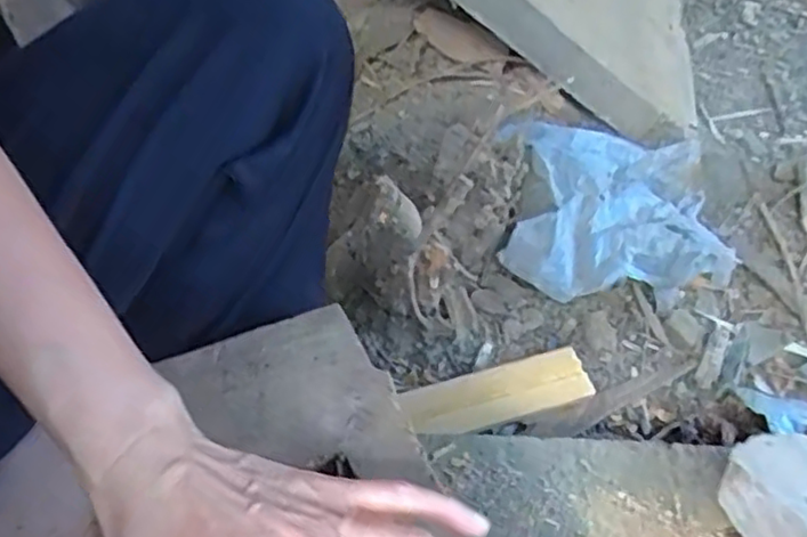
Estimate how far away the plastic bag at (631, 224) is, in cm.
75.2
